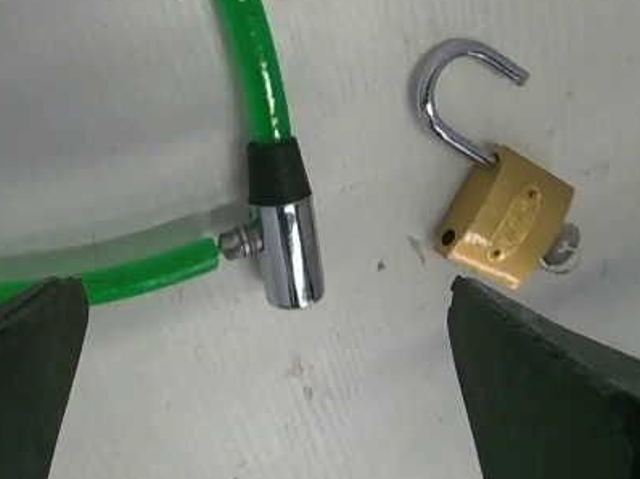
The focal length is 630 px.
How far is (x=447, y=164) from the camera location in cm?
24.5

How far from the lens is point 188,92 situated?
0.200m

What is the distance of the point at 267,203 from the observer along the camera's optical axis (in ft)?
0.672

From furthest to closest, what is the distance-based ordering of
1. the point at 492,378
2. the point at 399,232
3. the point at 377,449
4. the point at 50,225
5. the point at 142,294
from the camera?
the point at 377,449 > the point at 399,232 > the point at 142,294 > the point at 50,225 > the point at 492,378

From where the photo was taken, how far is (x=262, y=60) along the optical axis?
0.638ft

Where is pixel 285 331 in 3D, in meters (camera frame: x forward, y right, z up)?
(0.246, -0.014, -0.036)

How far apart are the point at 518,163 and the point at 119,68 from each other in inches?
5.77

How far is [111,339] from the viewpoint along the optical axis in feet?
0.727

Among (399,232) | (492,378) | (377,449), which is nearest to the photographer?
(492,378)

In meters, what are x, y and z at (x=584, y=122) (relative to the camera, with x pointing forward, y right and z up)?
(0.261, 0.106, 0.047)

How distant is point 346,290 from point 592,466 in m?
0.166

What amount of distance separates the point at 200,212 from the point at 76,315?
0.081 metres

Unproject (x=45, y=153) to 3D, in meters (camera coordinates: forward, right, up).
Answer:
(0.191, -0.086, 0.027)

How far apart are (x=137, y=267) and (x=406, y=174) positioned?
104mm

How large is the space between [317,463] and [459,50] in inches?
7.03

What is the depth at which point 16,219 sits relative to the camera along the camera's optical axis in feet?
0.639

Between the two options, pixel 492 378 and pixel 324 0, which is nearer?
pixel 492 378

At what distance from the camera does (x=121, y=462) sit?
9.50 inches

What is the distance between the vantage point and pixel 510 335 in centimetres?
11.2

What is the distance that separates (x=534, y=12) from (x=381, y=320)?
0.131m

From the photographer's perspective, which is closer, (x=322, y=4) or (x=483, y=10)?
(x=322, y=4)

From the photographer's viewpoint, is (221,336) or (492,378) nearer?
(492,378)

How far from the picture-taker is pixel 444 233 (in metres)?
0.249
